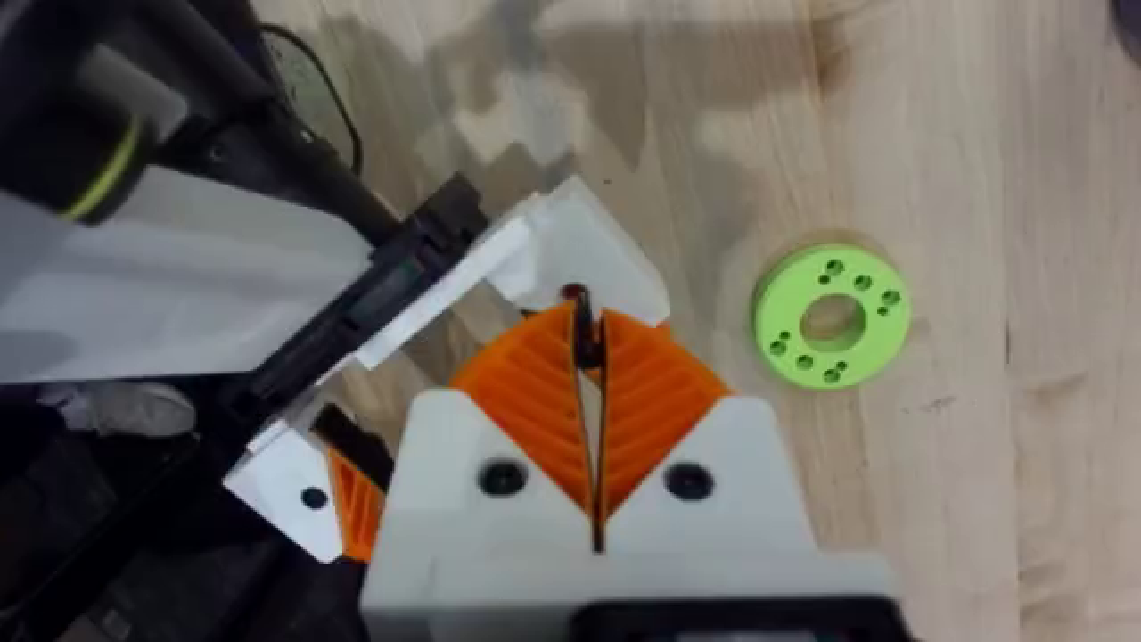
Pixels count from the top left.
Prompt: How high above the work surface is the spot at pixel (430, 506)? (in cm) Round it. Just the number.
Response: 31

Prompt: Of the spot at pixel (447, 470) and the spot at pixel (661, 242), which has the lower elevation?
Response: spot at pixel (661, 242)

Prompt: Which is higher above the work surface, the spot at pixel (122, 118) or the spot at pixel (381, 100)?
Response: spot at pixel (122, 118)

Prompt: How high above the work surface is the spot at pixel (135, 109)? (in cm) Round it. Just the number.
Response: 29

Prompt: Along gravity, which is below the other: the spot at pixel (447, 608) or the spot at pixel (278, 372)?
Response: spot at pixel (278, 372)

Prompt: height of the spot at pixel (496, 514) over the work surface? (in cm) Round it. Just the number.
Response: 31

